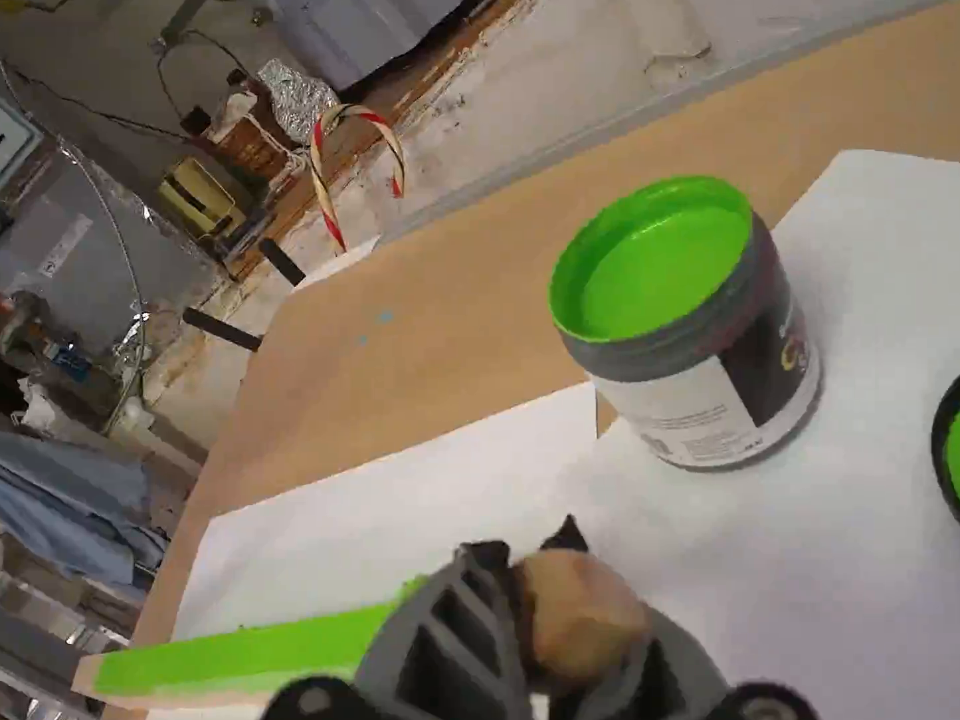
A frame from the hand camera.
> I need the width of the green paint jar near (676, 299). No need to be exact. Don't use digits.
Sixty-four millimetres
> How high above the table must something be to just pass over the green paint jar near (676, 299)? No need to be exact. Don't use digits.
Seventy-eight millimetres
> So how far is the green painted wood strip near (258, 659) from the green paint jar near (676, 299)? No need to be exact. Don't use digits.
Two hundred ten millimetres
